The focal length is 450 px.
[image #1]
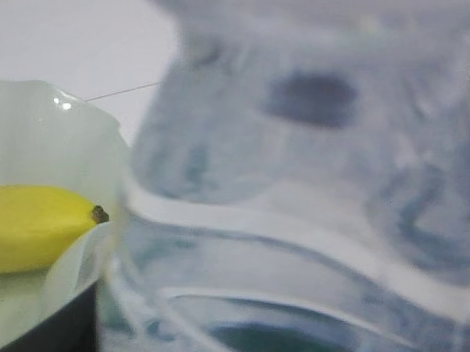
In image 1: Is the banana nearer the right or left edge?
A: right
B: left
B
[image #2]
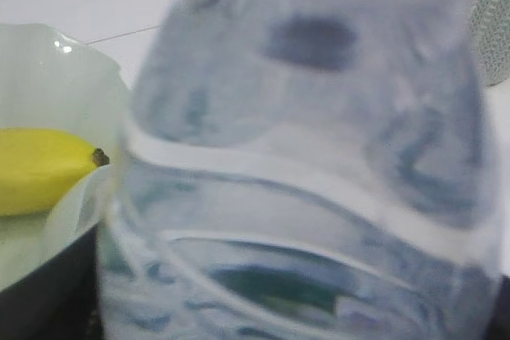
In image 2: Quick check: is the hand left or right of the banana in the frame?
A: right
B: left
A
